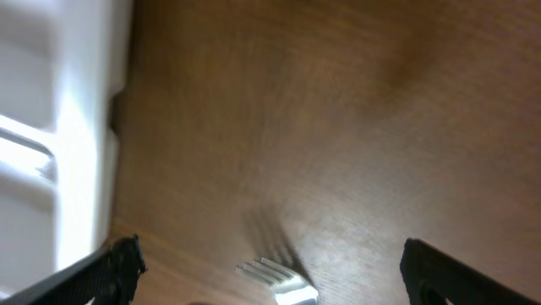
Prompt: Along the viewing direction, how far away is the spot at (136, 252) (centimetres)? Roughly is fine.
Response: Around 10 centimetres.

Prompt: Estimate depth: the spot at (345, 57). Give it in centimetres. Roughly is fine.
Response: 12 centimetres.

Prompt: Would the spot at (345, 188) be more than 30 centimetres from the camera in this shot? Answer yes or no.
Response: No.

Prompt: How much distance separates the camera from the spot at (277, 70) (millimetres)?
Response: About 131 millimetres.

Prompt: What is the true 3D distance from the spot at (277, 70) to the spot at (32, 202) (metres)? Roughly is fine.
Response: Estimated: 0.19 metres.

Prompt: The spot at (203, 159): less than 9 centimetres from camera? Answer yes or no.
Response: No.

